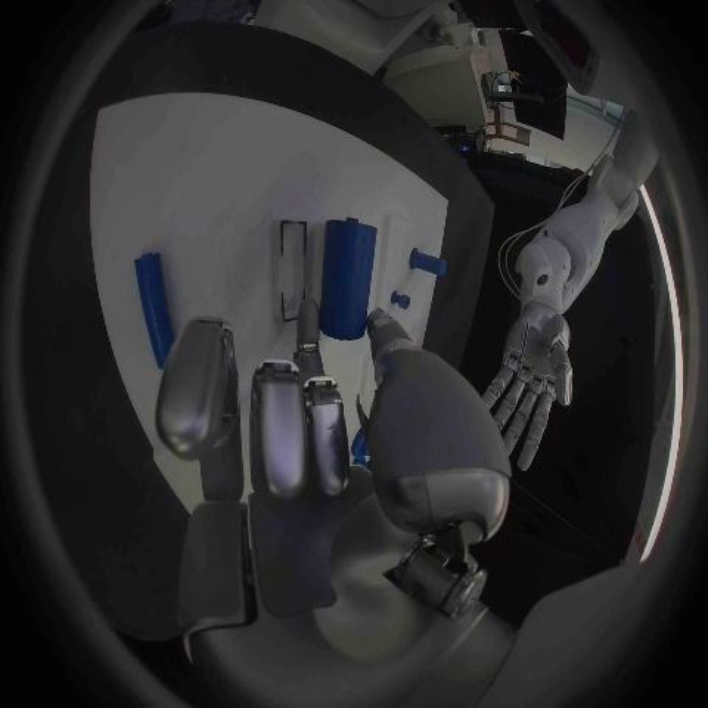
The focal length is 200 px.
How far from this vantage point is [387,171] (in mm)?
163

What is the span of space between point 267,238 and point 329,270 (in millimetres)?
44

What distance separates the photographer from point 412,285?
25.1cm

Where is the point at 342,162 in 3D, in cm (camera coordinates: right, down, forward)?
(-0.5, -12.1, 13.0)

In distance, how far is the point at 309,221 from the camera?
0.423 ft

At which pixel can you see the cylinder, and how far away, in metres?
[348, 272], 0.117 metres

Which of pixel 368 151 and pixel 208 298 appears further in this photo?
pixel 368 151

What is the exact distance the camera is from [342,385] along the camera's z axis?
0.222 m

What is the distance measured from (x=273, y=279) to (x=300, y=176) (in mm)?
61

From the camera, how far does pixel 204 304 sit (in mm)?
99

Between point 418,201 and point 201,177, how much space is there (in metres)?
0.225

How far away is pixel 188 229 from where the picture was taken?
80mm

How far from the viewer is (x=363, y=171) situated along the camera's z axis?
5.73 inches

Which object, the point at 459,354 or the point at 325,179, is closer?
the point at 325,179

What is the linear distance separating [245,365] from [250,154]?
0.114 meters

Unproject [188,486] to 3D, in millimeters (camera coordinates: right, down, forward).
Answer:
(-135, 90, 119)

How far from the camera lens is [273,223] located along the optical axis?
112 mm

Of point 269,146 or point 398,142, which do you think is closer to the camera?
point 269,146
